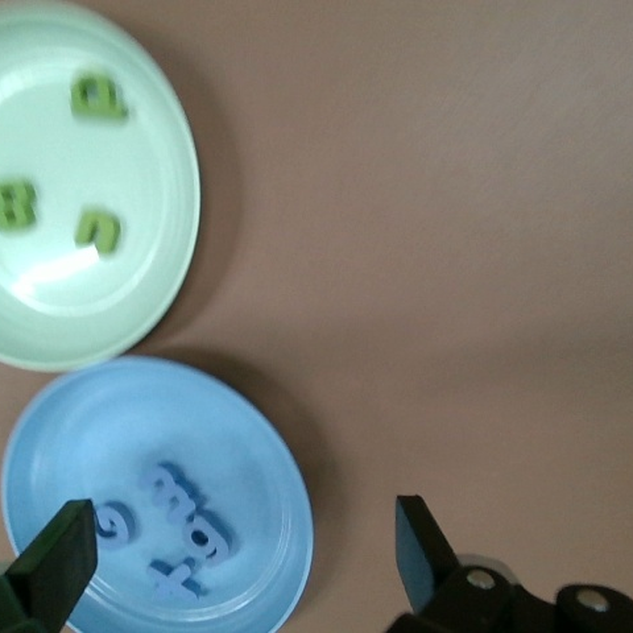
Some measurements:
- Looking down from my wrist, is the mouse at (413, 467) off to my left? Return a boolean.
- I don't see the mouse anywhere in the frame.
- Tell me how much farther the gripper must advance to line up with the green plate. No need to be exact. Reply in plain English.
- Something like 5 inches.
